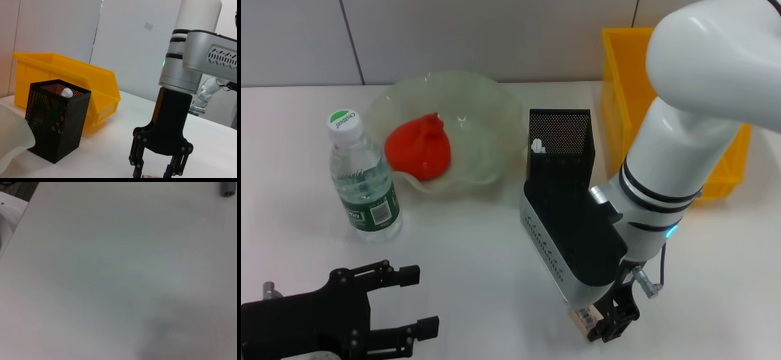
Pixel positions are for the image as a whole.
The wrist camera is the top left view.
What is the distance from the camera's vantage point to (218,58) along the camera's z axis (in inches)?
10.38

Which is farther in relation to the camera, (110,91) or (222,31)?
(222,31)

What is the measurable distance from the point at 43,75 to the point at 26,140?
0.629 feet

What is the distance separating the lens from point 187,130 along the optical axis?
63.9 centimetres

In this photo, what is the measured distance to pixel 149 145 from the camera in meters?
0.30

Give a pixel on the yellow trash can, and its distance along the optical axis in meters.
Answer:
(74, 79), 0.442 meters

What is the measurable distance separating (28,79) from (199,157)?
1.344ft

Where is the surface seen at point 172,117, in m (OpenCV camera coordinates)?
(0.073, 0.036, 0.291)

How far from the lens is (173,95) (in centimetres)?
28.7

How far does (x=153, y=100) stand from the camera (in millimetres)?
883

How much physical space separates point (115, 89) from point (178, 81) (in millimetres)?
284

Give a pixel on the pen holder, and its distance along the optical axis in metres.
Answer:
(57,118), 0.338 metres

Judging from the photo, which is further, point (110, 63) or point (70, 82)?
point (110, 63)

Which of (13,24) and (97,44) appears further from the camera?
(97,44)

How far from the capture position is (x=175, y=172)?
31.8 cm

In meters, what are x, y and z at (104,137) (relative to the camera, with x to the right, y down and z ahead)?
(-0.025, 0.101, 0.478)

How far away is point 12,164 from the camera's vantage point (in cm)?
33.0

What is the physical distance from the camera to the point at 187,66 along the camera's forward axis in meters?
0.27

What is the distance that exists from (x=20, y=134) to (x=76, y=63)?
290mm
